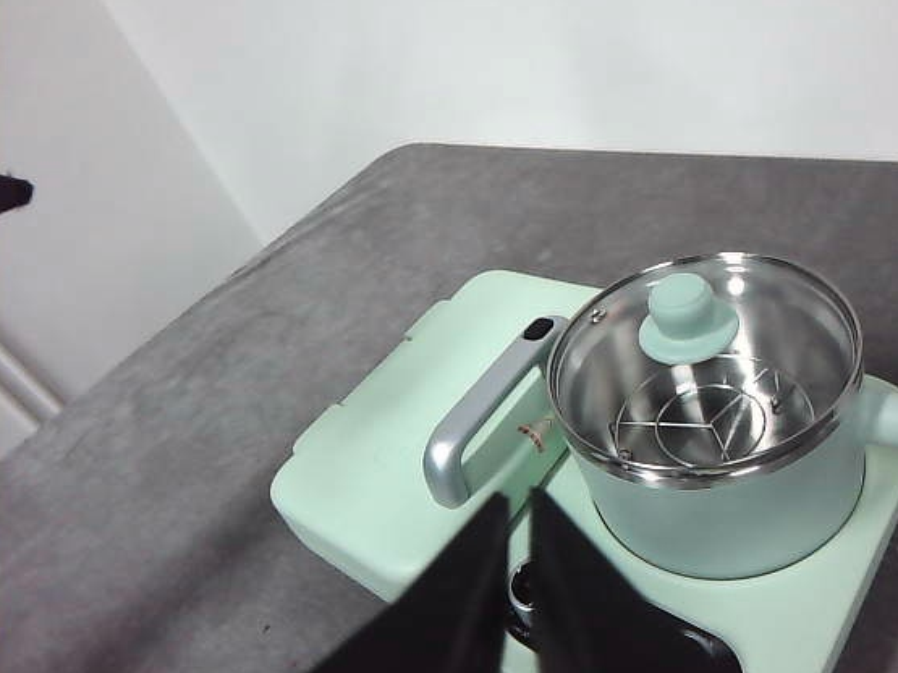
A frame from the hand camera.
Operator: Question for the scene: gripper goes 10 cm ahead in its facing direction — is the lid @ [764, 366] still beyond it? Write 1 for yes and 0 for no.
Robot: 1
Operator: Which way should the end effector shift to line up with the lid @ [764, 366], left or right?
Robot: Right.
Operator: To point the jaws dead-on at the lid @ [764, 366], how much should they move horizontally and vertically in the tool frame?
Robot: Right 14.0 cm, then down 9.1 cm.
